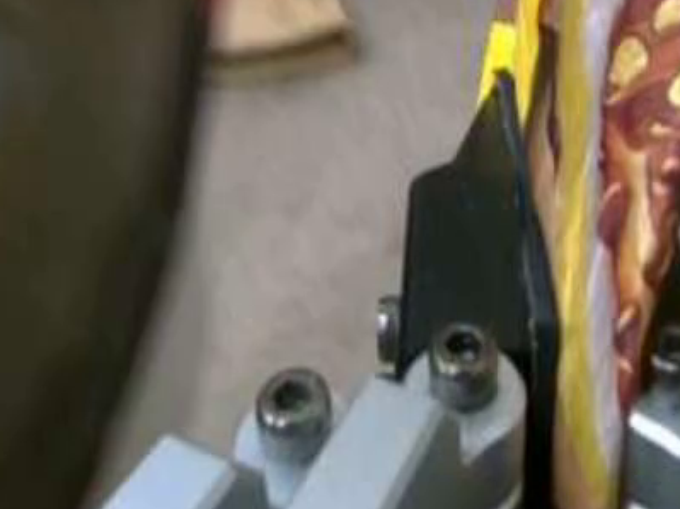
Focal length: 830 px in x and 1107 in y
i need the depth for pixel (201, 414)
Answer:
23.2 in.
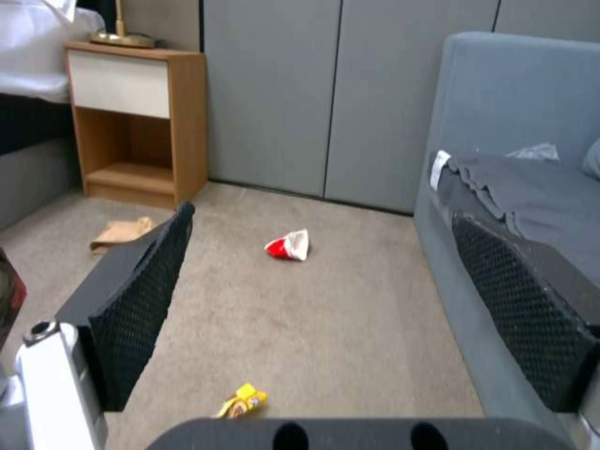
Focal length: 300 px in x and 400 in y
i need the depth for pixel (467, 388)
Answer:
24.9 in.
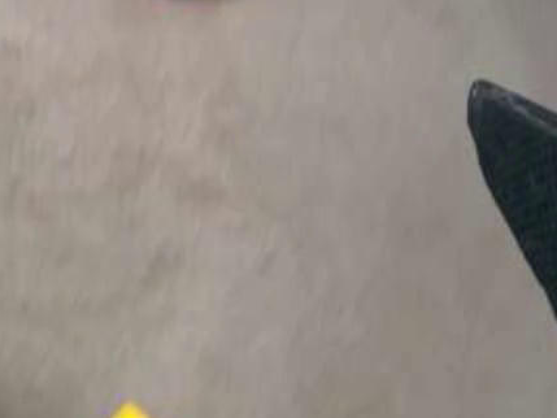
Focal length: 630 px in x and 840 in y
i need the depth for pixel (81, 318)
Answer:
18.0 in.
